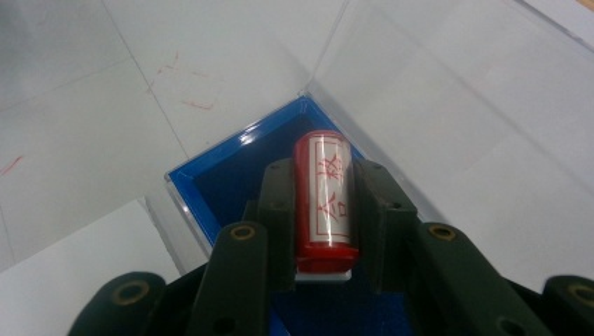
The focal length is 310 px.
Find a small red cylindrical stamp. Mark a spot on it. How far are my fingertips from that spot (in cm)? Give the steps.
Where the fingertips would meet: pixel (320, 185), depth ≈ 11.2 cm
Small red cylindrical stamp: pixel (327, 244), depth ≈ 8.4 cm
Forward = object depth − fingertip depth = 8.4 − 11.2 = -2.8 cm
Right of the fingertips ≈ 0.0 cm
Down from the fingertips ≈ 1.5 cm
Distance = √(forward² + right² + down²) = √((-2.8)² + 0.0² + 1.5²) = 3.2 cm
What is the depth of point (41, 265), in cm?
13.9
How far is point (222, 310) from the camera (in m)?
0.05
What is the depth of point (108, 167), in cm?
16.4
